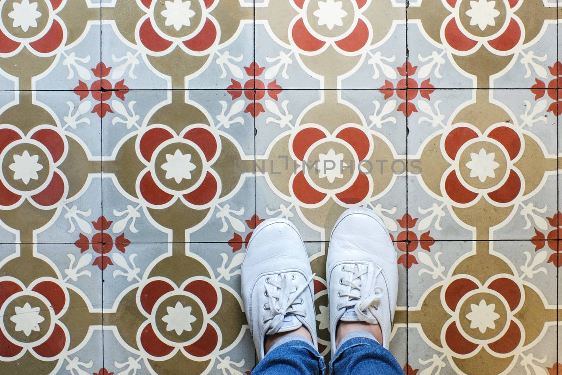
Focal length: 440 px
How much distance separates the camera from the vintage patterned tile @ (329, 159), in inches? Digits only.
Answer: 24.7
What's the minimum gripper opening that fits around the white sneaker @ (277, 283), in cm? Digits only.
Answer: 9.9
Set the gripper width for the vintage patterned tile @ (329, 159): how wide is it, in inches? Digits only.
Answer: 8.3
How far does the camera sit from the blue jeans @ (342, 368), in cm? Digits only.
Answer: 55.2
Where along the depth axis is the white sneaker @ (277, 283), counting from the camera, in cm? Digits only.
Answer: 61.9
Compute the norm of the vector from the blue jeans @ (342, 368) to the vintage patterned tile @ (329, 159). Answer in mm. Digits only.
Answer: 273
